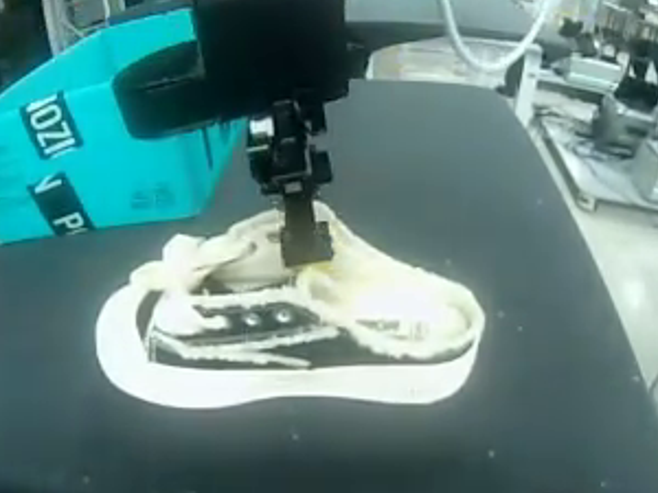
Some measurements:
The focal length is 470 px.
In this picture, how far from the camera is the point at (159, 172), in centimeters?
roughly 35.8 cm
Which is further into the scene, the point at (334, 49) or the point at (253, 202)?
the point at (253, 202)
Quick one: the point at (299, 20) or the point at (187, 150), which is farther out from the camera?
the point at (187, 150)
what is distance of the point at (159, 169) to the camera
Measure in centimeters.
roughly 35.8 cm
Depth of the point at (213, 222) from the viewer, in centimeters?
roughly 38.2 cm
